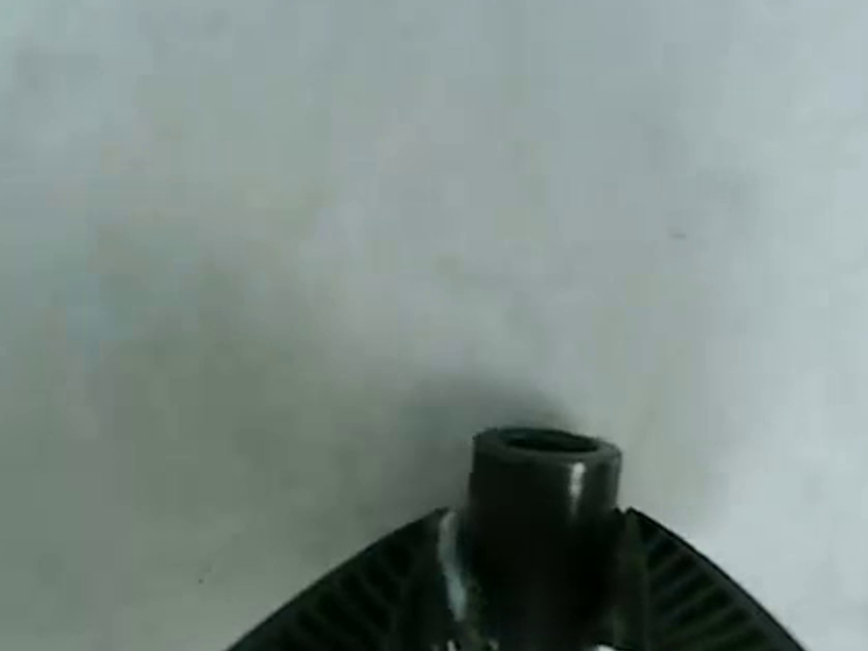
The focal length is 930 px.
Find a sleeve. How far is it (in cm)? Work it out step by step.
Position in the image: (537, 596)
Edge pixels: (441, 565), (606, 595)
Span in the image = √((606 - 441)² + (595 - 565)²) = 168 px
Actual span ≈ 2.3 cm
Distance = focal length × actual span / span in the image = 930 × 2.3 / 168 = 12.7 cm
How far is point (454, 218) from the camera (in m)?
0.139
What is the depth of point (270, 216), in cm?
13.8
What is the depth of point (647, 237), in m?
0.138
